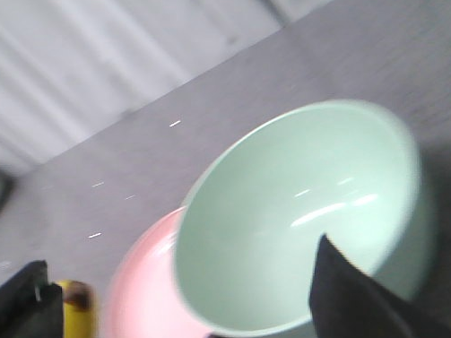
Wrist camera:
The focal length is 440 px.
Prompt: What distance along the pointing axis separates the jaws from the bowl at [333, 167]?
Response: 25.9 centimeters

Prompt: gripper has to go left to reach the bowl at [333, 167]?
Response: nope

